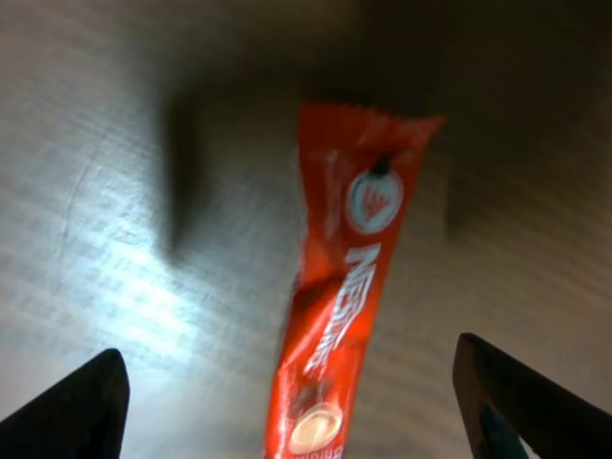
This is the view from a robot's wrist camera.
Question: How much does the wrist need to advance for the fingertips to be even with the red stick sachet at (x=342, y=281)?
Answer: 2.0 cm

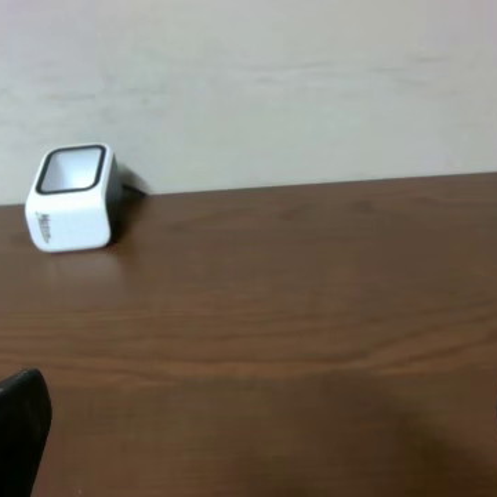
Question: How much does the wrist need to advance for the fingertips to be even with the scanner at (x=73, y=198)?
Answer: 38.7 cm

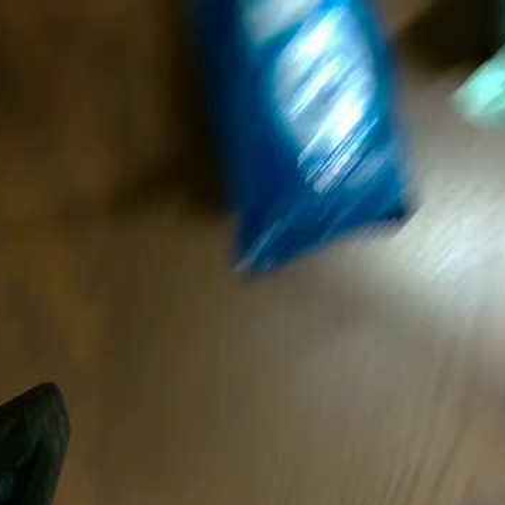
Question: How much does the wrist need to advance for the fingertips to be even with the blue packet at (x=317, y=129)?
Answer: 5.4 cm

